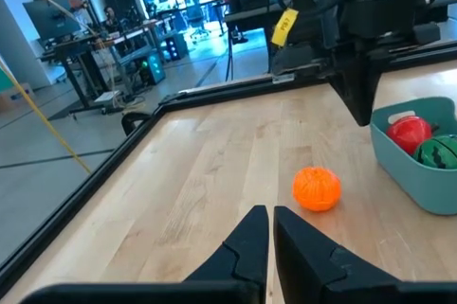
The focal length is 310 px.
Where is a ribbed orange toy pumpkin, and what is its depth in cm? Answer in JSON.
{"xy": [316, 184], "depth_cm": 32.4}
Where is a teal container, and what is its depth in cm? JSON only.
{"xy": [448, 190], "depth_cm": 26.4}
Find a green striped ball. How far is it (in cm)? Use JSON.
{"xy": [447, 152], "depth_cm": 28.6}
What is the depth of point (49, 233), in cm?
41.0
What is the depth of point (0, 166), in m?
3.401
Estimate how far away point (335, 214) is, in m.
0.335
